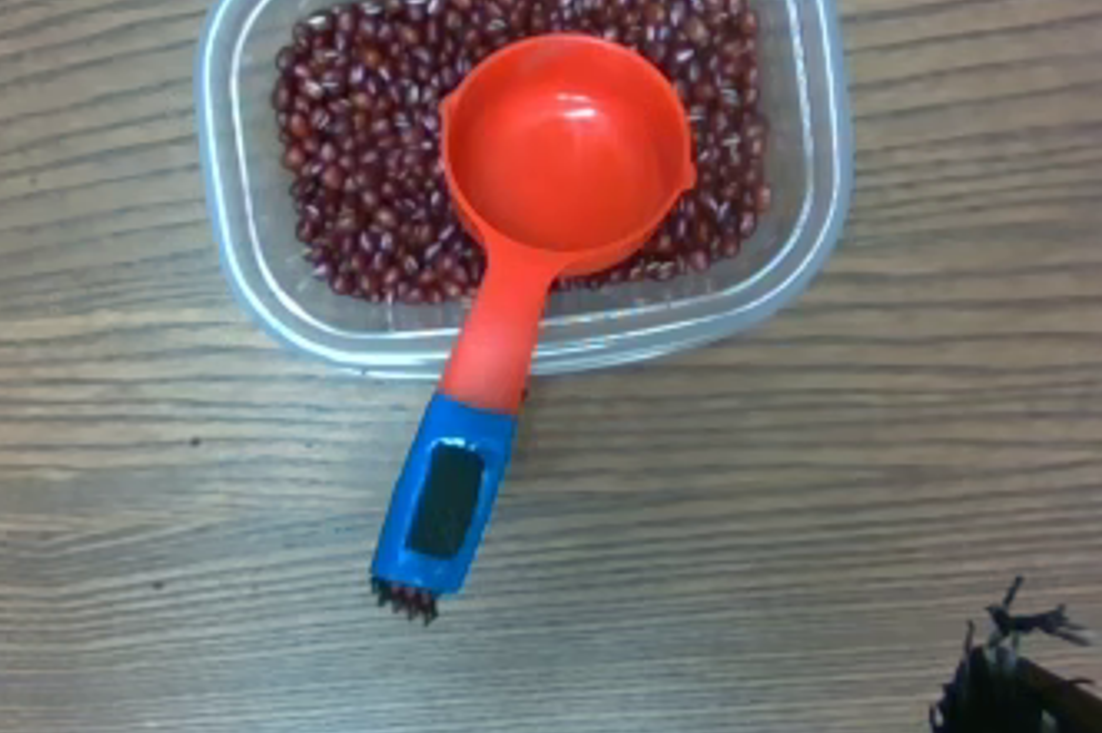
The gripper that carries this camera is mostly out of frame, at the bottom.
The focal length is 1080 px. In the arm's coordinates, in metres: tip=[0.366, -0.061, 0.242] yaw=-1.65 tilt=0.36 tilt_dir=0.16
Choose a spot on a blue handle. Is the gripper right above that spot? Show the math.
Blue handle: at (449, 479)
Spot straight below the gripper: (489, 394)
Offset right in the picture ≈ -0.009 m
Offset up in the picture ≈ -0.019 m
Picture right, in the arm's axes = (cos(yaw), sin(yaw)) = (cos(-1.65), sin(-1.65)) = (-0.079, -0.997)
Picture up, in the arm's axes = (-sin(yaw), cos(yaw)) = (0.997, -0.079)
Move = offset right * picture right + offset up * picture up = -0.009 * (-0.079, -0.997) + (-0.019) * (0.997, -0.079) = (-0.018, 0.010) m
Target = tip + move = (0.366, -0.061) + (-0.018, 0.010) = (0.348, -0.051) m
Distance to move = sqrt((-0.018)^2 + 0.010^2) = 0.021 m
Lined up (within 0.02 m)? 0.021 >= 0.02, so no
